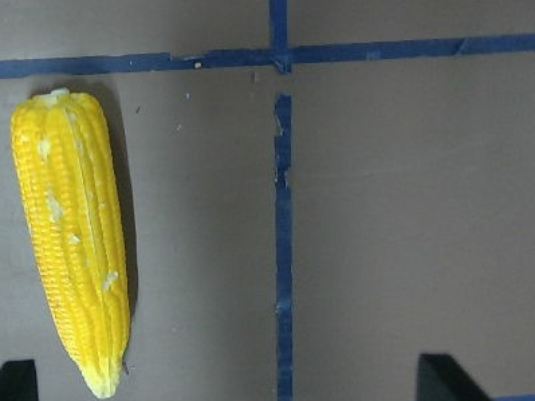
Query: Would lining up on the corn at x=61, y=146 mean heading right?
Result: No
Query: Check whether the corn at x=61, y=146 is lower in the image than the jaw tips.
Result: No
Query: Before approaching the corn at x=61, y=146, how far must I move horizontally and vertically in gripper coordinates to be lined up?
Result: 0.069 metres left / 0.043 metres up
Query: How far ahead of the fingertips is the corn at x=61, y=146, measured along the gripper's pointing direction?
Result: 0.156 metres
